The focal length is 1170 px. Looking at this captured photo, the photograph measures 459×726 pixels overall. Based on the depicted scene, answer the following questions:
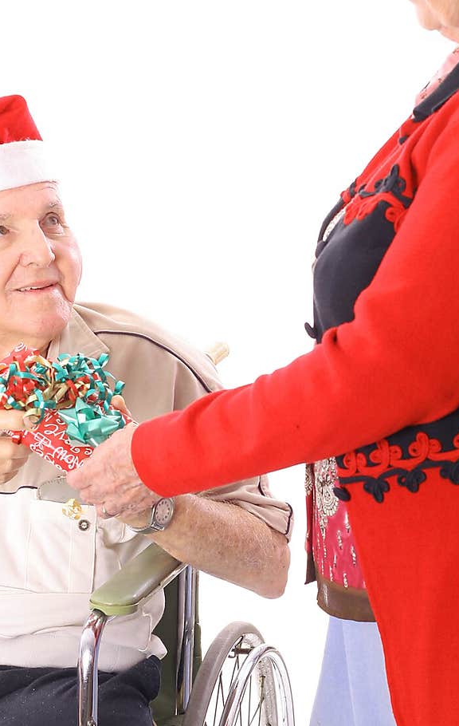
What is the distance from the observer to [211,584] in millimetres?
3737

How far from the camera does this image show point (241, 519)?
1911mm

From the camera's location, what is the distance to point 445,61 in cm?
154

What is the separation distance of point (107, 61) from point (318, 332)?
97.5 inches

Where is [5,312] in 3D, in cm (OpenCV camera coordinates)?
(-37, -8, 192)

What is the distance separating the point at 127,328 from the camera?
6.77ft

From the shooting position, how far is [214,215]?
3803 millimetres

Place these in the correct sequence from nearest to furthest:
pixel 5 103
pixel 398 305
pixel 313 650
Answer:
pixel 398 305
pixel 5 103
pixel 313 650

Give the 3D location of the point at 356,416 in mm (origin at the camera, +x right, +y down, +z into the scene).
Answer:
(137, 58, 1261)

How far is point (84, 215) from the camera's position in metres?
3.76

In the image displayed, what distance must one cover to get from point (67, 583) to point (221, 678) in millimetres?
295

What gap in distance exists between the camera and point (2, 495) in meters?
1.91

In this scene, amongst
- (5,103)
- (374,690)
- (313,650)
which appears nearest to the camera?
(374,690)

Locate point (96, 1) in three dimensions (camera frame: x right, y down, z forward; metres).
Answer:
(-0.42, -1.14, 3.66)

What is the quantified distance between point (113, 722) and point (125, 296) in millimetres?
2160

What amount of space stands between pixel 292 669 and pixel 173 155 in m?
1.64

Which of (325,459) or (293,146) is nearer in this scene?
(325,459)

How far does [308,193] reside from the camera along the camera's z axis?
3.78 m

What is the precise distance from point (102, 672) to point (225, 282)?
6.84 feet

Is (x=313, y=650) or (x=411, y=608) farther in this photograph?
(x=313, y=650)

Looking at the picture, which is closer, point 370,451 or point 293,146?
point 370,451

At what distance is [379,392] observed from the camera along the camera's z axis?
1243mm

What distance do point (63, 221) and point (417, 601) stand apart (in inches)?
38.3
